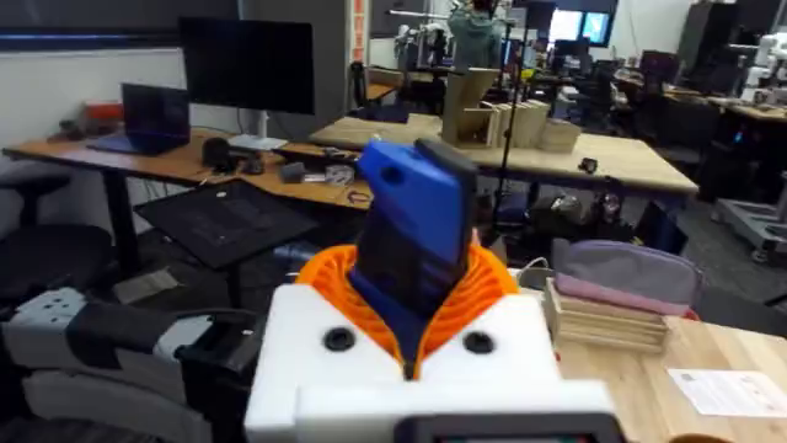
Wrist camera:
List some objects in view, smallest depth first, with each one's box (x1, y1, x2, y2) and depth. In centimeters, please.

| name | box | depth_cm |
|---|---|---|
| white paper sheet | [668, 369, 787, 418] | 67.8 |
| purple gray pouch | [552, 239, 702, 316] | 73.8 |
| wooden crate | [544, 279, 669, 353] | 75.8 |
| black office chair | [0, 176, 112, 301] | 148.4 |
| black monitor | [180, 18, 315, 114] | 179.1 |
| laptop | [87, 84, 191, 156] | 183.3 |
| wooden box | [539, 119, 582, 154] | 225.5 |
| black office chair | [575, 70, 614, 134] | 490.2 |
| black monitor | [639, 50, 680, 82] | 502.9 |
| black monitor | [555, 38, 589, 58] | 525.9 |

